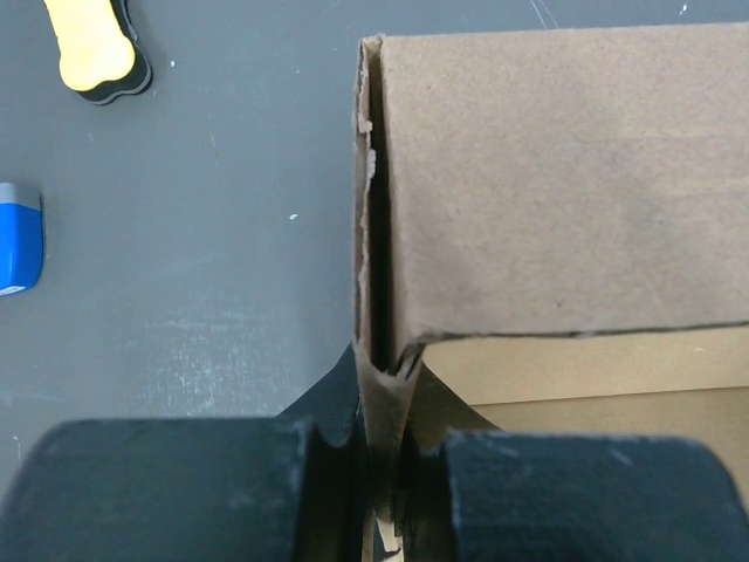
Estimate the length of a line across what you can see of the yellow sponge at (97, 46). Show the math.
True size ≈ 3.6 cm
Endpoints: (61, 55), (135, 38)
Size in pixels = √((135 − 61)² + (55 − 38)²) = 76 px
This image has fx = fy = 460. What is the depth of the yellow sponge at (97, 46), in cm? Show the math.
Distance = focal length × true size ÷ size in pixels = 460 × 3.6 ÷ 76 = 21.8 cm
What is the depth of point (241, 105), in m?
0.242
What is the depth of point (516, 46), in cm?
8.5
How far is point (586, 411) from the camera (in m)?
0.214
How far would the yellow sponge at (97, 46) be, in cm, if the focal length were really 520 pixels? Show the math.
Distance = focal length × true size ÷ size in pixels = 520 × 3.6 ÷ 76 = 24.6 cm
